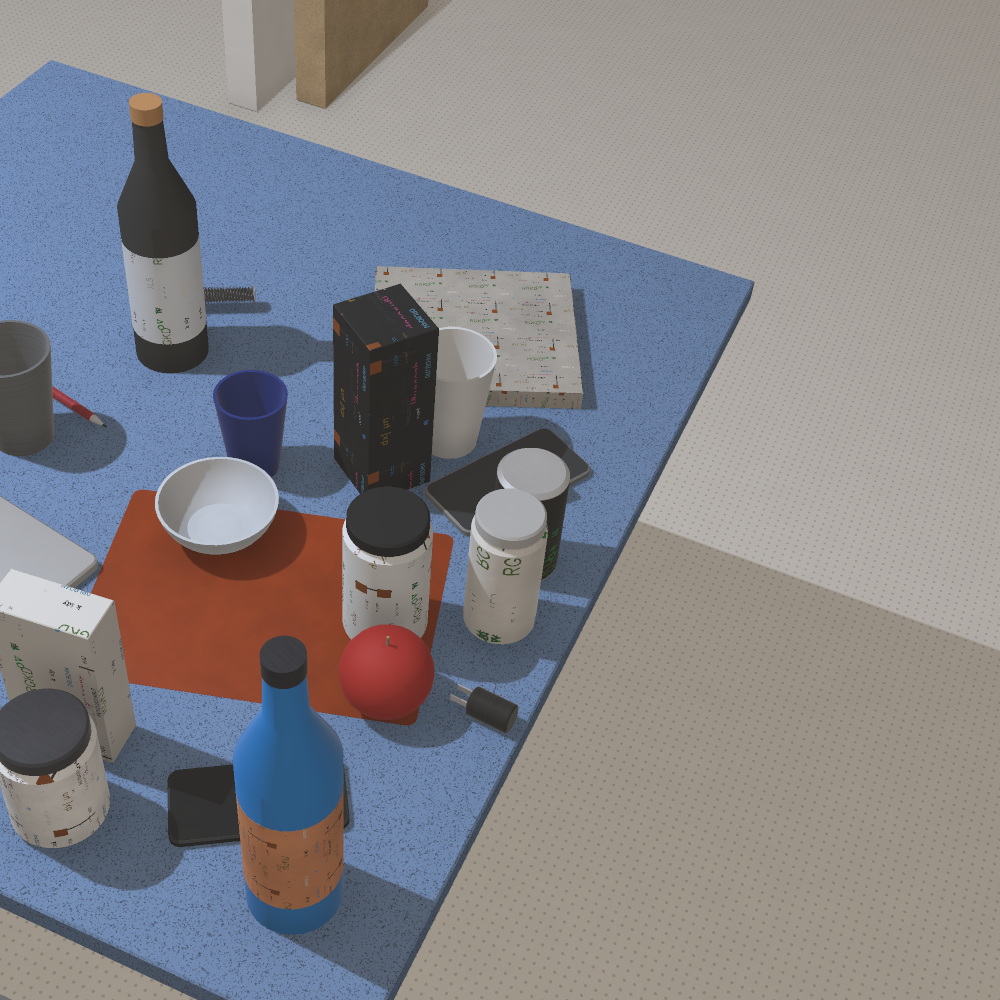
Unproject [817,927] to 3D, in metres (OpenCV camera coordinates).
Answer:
(0.466, 0.628, 2.179)

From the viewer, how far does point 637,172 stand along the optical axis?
350.0cm

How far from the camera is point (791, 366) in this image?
305.4cm

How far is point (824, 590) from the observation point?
2.636 metres

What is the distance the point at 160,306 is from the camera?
149.5cm

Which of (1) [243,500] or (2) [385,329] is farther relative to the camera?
(1) [243,500]

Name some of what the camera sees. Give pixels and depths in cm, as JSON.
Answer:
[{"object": "bowl", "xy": [217, 504], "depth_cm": 143.1}, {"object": "box", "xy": [384, 389], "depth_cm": 135.2}]

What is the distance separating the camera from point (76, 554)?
1365 millimetres

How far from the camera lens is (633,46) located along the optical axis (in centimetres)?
390.4

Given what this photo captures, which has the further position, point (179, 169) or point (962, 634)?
point (962, 634)

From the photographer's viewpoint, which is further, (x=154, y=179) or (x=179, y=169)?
(x=179, y=169)

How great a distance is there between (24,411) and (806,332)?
2060 millimetres

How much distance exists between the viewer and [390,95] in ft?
11.976

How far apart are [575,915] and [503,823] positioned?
0.182m

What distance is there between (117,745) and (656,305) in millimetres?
808

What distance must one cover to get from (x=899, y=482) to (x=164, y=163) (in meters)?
1.819

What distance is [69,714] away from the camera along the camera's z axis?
1.120 m

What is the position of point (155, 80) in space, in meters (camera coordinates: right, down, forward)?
(-0.840, -1.022, 3.617)
